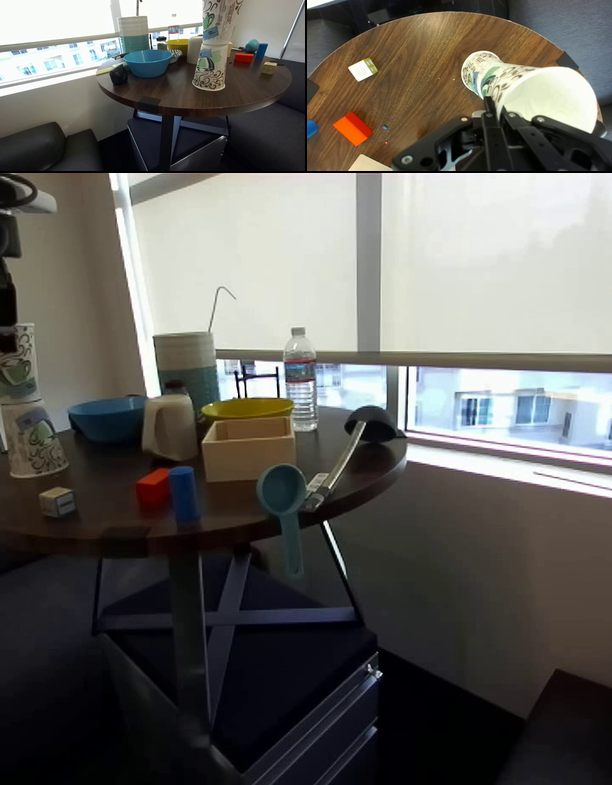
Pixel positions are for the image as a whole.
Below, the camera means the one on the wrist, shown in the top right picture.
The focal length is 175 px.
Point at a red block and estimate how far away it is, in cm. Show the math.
Location: (352, 128)
Edge pixels: (341, 118), (365, 140)
Size in pixels = √((365 - 341)² + (140 - 118)²) = 33 px
Real size ≈ 6.0 cm
Distance from the camera = focal length × real size / size in pixels = 175 × 6.0 / 33 = 31.8 cm
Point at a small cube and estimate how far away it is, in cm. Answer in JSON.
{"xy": [363, 69], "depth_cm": 30.6}
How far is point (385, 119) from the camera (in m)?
0.367
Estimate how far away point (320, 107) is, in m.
0.345
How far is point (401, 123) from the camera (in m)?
0.373
